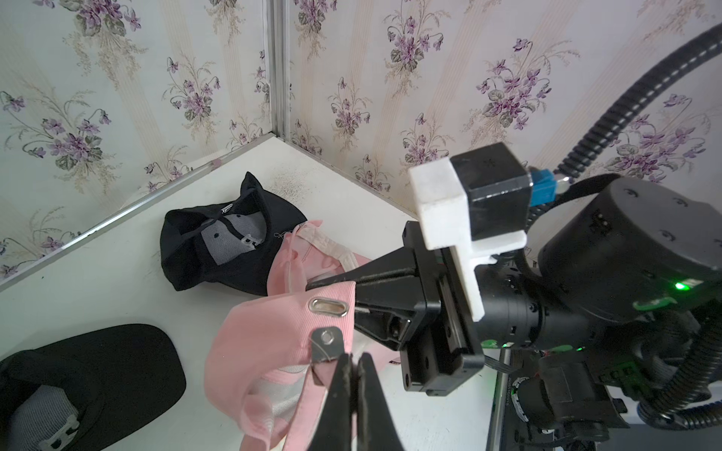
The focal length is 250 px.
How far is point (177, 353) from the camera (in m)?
0.364
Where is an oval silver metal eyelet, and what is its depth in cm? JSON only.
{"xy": [327, 307], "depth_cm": 16.2}
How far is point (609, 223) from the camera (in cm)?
13.3
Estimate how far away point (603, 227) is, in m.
0.135
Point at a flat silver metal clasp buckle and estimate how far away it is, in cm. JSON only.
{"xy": [326, 341], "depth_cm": 15.0}
